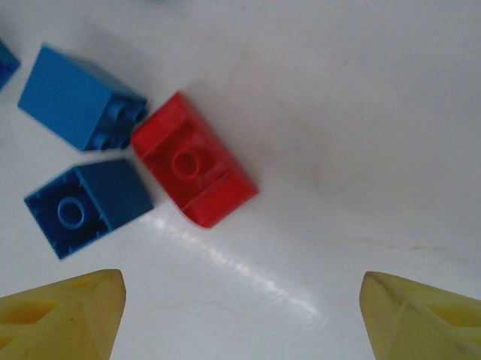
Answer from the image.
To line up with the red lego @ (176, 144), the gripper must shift left.
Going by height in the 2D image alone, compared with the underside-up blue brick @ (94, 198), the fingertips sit lower.
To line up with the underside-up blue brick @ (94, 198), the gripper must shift left.
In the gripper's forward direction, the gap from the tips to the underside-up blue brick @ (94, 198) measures 3.6 cm.
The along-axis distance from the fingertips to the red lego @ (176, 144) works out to 5.8 cm.
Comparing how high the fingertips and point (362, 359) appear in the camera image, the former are higher.
